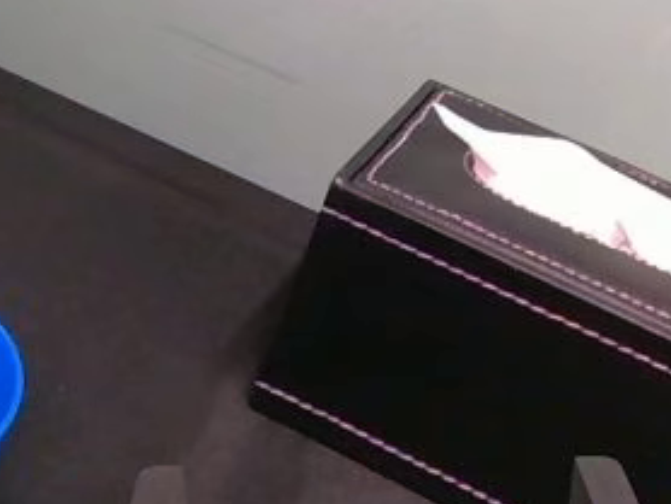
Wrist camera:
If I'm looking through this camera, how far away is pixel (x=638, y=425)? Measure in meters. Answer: approx. 0.290 meters
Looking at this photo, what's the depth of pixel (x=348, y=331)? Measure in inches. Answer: approx. 12.3 inches
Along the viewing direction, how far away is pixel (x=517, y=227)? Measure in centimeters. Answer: approx. 30.5 centimeters
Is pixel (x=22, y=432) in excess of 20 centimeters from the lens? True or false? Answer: true
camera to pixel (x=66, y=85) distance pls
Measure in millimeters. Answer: approx. 791 millimeters
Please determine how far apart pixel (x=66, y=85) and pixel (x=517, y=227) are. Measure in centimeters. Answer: approx. 57.9 centimeters
